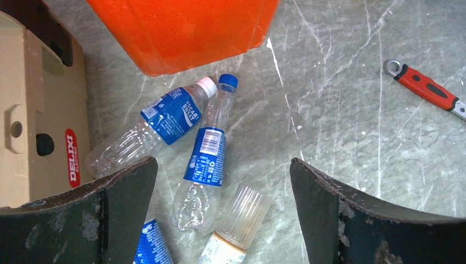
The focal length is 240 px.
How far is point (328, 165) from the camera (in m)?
0.386
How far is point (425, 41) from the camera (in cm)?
45.6
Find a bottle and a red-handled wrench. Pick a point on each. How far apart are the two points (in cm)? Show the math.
Bottle: at (168, 117), depth ~ 32.9 cm
Red-handled wrench: at (416, 82), depth ~ 41.8 cm
Difference in the image plane ~ 42.2 cm
Depth difference = 41.8 - 32.9 = 8.9 cm
Distance = sqrt(difference in the image plane**2 + depth difference**2) = sqrt(42.2**2 + 8.9**2) = 43.1 cm
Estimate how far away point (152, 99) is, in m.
0.397
